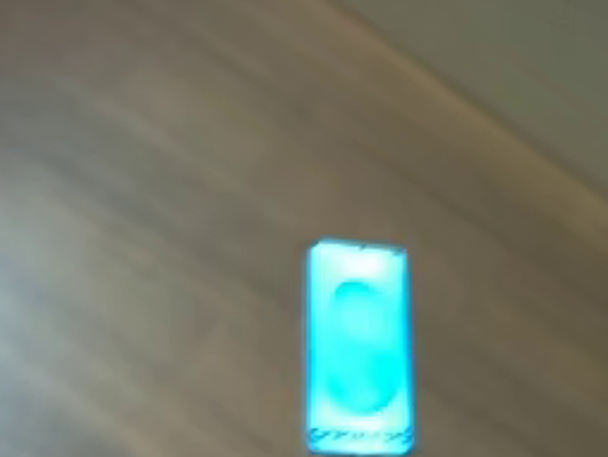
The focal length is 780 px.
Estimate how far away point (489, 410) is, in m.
0.540
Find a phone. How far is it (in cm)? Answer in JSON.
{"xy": [357, 336], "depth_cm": 52.5}
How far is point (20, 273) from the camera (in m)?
0.473
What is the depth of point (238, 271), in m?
0.519
